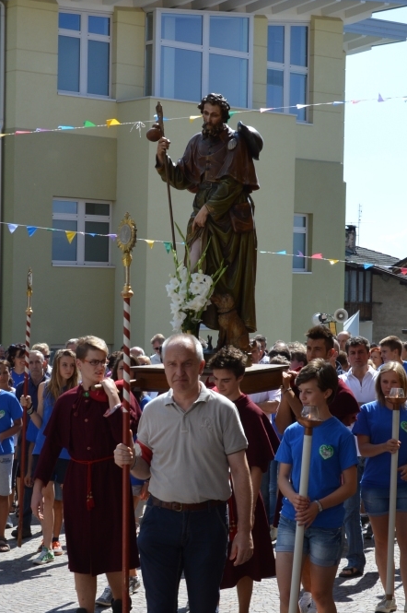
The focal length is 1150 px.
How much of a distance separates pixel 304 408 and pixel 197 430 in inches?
37.4

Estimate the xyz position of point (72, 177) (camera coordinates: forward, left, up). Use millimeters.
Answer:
(22869, 2593, 2543)

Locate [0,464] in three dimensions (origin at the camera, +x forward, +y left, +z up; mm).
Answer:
(11460, 2037, -1578)

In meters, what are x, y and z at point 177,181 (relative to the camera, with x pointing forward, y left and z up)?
(9.98, 0.23, 1.08)

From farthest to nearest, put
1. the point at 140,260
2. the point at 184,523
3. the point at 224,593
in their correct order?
the point at 140,260
the point at 224,593
the point at 184,523

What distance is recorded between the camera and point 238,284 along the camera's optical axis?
978 cm

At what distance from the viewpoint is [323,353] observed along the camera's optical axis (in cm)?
860

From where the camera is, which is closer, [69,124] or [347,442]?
[347,442]

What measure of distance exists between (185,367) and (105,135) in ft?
58.6

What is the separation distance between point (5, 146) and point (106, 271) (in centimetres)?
324

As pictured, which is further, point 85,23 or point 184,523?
point 85,23

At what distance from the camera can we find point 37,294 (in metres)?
22.6

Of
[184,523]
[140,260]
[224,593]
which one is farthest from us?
[140,260]

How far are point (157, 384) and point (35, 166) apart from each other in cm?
1401

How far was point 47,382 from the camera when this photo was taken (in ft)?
37.9

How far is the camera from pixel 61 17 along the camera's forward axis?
23.0 m

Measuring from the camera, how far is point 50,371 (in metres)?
12.6

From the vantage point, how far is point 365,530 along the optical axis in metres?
12.1

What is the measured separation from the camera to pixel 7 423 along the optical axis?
1130cm

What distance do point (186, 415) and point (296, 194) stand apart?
66.2 feet

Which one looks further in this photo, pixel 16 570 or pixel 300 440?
pixel 16 570

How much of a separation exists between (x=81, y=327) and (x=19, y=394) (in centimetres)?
1043

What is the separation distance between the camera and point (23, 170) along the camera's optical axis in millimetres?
22321
